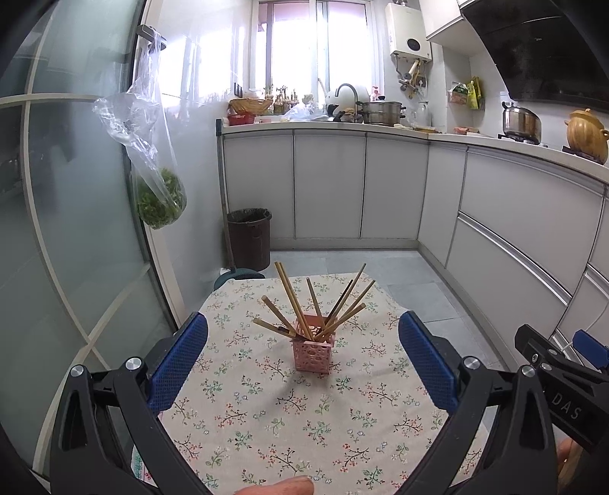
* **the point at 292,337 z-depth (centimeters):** 36
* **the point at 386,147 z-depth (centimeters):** 121
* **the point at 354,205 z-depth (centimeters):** 137
